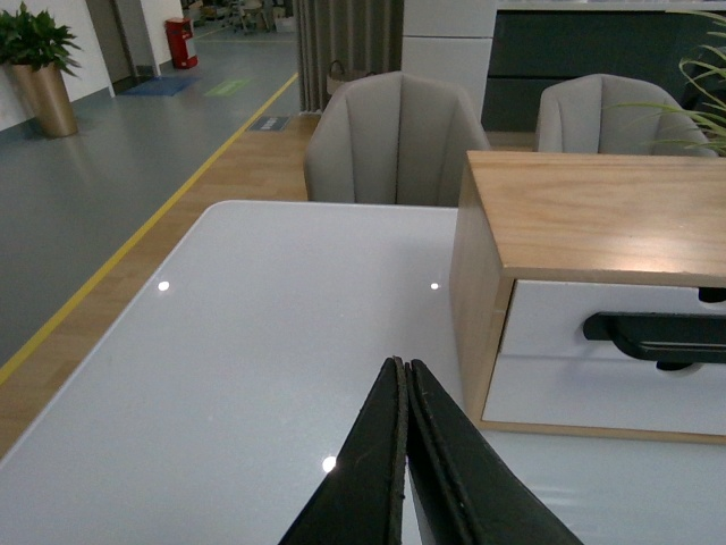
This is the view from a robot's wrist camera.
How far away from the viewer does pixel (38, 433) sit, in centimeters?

47.4 centimeters

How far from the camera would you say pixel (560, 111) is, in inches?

44.0 inches

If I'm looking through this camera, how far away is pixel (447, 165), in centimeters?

101.5 centimeters

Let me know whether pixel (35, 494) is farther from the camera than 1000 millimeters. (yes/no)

No

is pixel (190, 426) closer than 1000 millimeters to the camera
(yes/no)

Yes

